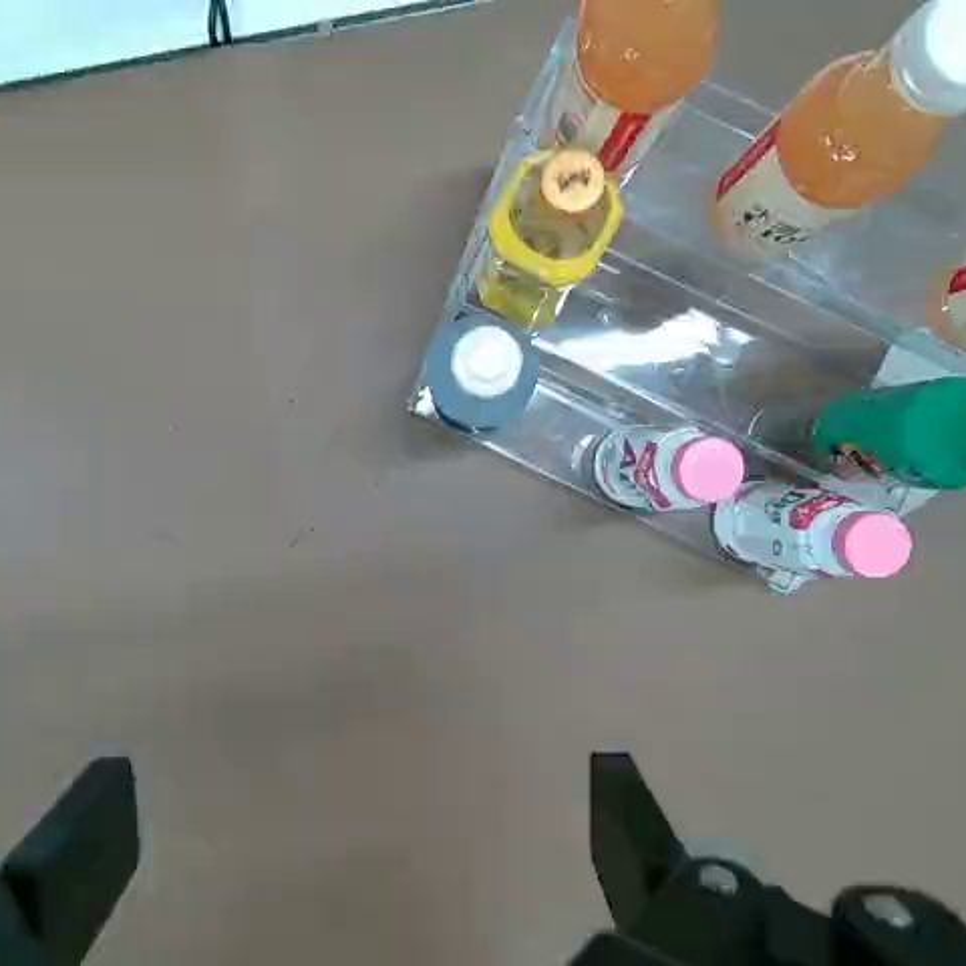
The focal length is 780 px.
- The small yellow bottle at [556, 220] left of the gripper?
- no
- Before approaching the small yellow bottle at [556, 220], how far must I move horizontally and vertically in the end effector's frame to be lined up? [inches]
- Move the gripper 2.9 inches right and 6.0 inches up.
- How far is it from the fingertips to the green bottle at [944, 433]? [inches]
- I'd put it at 16.1 inches.
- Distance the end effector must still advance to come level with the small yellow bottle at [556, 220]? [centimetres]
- 22.2 centimetres forward.
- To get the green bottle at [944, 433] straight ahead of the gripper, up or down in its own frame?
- In the gripper's frame, the vertical direction toward the green bottle at [944, 433] is up.
